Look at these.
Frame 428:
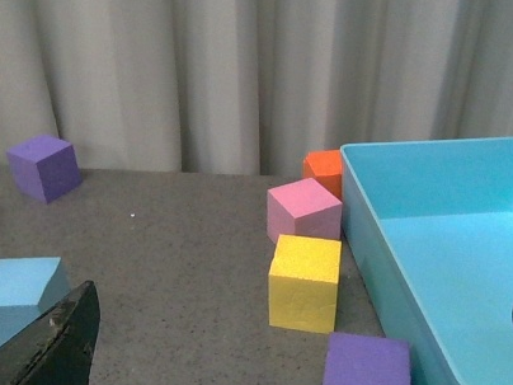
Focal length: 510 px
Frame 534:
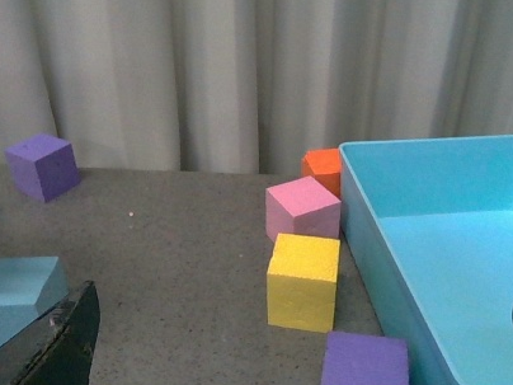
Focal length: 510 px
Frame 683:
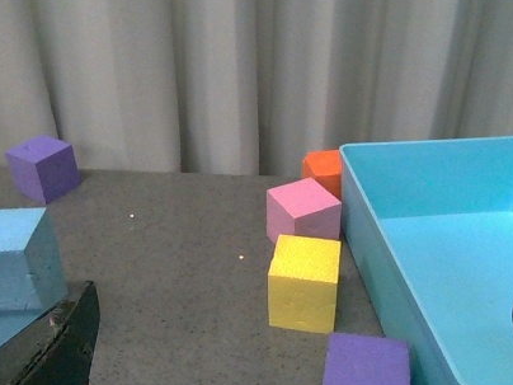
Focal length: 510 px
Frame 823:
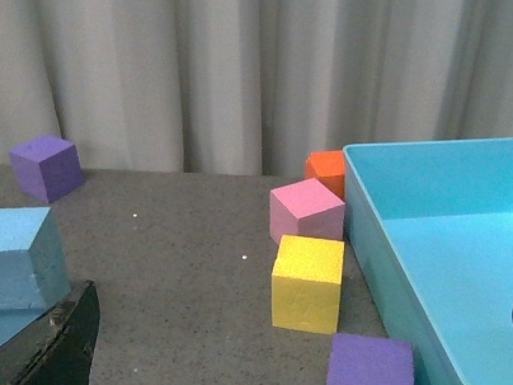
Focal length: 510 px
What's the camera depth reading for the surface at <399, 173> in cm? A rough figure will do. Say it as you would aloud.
fifty-seven centimetres
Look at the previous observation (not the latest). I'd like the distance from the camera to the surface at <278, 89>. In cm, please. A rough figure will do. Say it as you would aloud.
sixty-eight centimetres
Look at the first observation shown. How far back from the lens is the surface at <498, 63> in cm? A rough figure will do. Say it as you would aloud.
sixty-five centimetres
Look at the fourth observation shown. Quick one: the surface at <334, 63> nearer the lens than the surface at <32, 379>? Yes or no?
no
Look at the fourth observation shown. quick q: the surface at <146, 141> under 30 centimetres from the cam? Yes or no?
no
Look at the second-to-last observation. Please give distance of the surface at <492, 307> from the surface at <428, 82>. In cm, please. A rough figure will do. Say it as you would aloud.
twenty-nine centimetres
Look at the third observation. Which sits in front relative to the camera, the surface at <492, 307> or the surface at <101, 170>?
the surface at <492, 307>
